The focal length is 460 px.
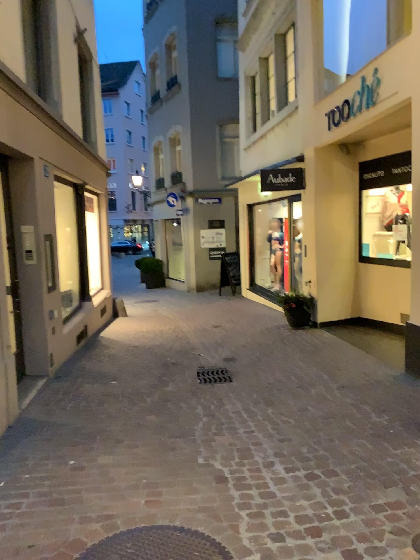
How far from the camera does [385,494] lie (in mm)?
2508

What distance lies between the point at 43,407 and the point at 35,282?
1097mm

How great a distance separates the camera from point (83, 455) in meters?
3.09

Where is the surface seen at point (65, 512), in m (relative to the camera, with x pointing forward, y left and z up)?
(2.42, 0.75, -1.24)

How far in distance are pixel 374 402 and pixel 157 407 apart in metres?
1.83

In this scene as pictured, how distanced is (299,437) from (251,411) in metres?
0.64

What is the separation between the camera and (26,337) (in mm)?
4141

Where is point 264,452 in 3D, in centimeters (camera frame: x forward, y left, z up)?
(309, -37, -119)

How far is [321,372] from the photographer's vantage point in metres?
4.73

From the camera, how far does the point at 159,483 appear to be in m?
2.70

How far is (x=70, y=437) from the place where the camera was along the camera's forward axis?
338cm

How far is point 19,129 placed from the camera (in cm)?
438

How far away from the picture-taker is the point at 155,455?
3080 mm

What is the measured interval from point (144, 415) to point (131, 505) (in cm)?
133

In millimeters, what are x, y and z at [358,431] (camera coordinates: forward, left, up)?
(3359, -1082, -1136)

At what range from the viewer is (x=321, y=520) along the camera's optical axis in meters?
2.30
